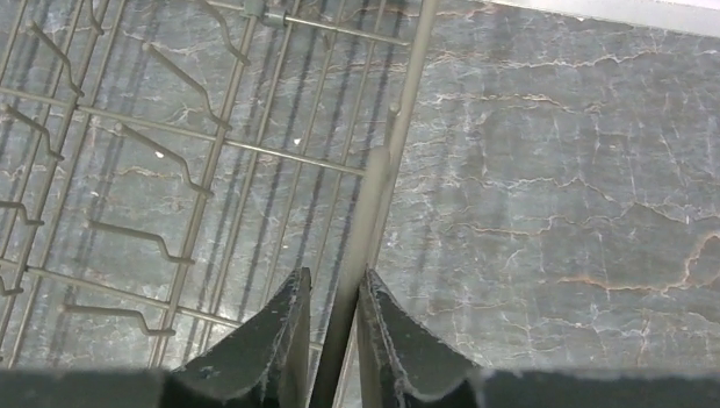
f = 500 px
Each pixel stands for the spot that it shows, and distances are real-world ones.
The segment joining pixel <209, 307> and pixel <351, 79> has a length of 18.5cm.
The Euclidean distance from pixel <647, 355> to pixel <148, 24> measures 41.2cm.
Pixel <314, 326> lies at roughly 32.9cm from the camera.
